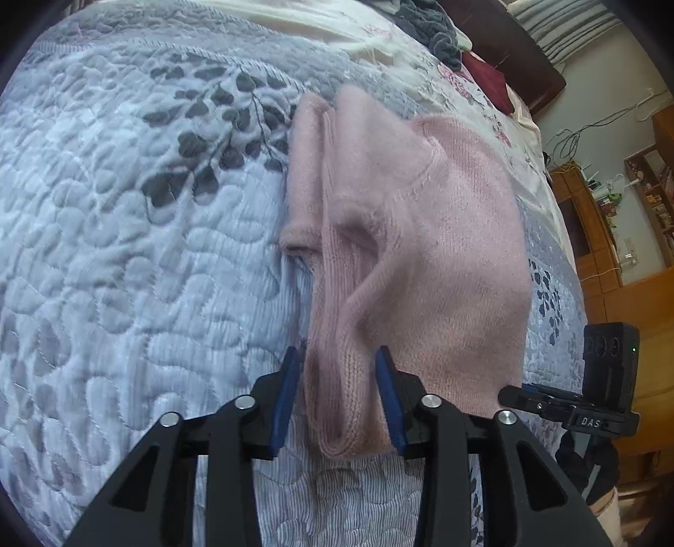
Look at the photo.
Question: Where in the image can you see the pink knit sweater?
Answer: (442,235)

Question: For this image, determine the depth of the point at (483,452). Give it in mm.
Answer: 60 millimetres

